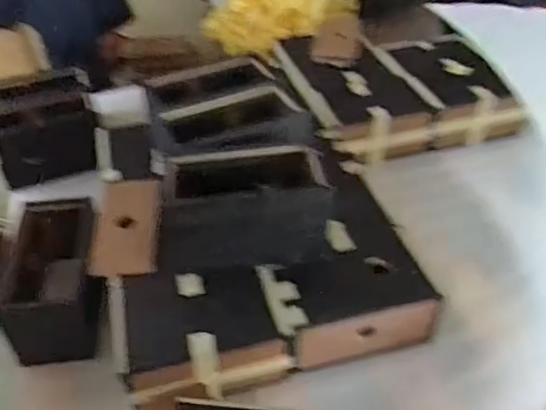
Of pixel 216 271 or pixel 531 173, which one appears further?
pixel 531 173

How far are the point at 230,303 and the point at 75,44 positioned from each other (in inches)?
44.15

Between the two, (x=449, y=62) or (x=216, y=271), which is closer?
(x=216, y=271)

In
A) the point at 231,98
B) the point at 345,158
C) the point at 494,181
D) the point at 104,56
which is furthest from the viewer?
the point at 104,56

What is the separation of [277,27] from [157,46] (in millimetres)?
369

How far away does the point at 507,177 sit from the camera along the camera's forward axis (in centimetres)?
99.1

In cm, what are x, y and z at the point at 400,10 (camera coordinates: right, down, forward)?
(39.4, -60.3, 163.9)

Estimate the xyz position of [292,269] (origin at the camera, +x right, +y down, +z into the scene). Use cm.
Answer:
(2.6, 8.7, 70.3)

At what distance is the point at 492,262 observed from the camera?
897mm

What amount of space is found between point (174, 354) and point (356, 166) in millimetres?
414

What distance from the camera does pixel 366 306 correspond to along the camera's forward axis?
713 mm

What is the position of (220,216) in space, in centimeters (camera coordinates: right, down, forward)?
(-7.1, 1.5, 70.0)

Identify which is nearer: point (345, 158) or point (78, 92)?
point (345, 158)

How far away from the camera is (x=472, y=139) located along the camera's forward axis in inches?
42.29

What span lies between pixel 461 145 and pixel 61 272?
813 millimetres

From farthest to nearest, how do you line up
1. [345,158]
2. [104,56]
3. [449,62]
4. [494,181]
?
1. [104,56]
2. [449,62]
3. [494,181]
4. [345,158]

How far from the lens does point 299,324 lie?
0.659 m

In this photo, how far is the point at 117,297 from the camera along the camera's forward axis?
0.681 metres

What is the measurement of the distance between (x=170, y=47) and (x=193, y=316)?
109.5 cm

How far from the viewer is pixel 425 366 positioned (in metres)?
0.685

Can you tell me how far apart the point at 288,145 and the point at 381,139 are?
35.7 cm

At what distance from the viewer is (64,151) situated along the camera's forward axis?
3.457 feet

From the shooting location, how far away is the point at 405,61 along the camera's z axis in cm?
121.9
